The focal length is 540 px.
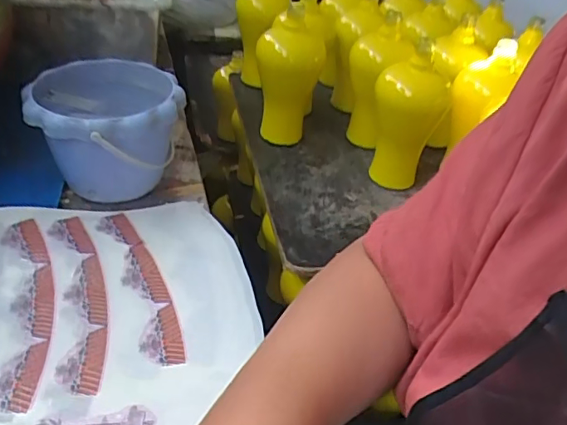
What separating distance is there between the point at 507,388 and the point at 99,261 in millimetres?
384

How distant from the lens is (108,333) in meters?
0.44

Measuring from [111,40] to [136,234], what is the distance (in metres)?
0.35

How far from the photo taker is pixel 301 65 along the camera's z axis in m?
0.84

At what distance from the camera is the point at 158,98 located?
0.63m

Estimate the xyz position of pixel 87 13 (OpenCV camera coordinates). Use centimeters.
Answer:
(-25.2, -25.6, 69.0)

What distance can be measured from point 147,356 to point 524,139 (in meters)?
0.32

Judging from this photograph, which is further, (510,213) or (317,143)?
(317,143)

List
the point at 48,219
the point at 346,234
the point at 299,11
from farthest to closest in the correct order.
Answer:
the point at 299,11
the point at 346,234
the point at 48,219

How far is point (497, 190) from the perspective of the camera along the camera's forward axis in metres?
0.25

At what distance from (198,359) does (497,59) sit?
585 mm

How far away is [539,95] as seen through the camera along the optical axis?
240 mm

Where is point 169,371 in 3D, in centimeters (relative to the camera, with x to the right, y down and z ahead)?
(-8.9, 12.4, 41.7)

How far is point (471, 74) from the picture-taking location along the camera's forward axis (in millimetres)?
758

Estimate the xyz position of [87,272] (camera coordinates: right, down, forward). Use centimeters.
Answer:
(-17.9, 5.5, 49.0)

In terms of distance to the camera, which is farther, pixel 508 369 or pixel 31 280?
pixel 31 280

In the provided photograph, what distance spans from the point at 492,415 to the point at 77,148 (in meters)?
0.43

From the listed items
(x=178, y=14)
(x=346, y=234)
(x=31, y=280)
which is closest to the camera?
(x=31, y=280)

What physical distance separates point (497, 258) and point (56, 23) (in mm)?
650

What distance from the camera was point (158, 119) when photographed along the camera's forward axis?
52.4 cm

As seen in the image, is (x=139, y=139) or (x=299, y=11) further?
(x=299, y=11)

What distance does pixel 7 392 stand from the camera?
39.1cm

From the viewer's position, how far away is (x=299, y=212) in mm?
727
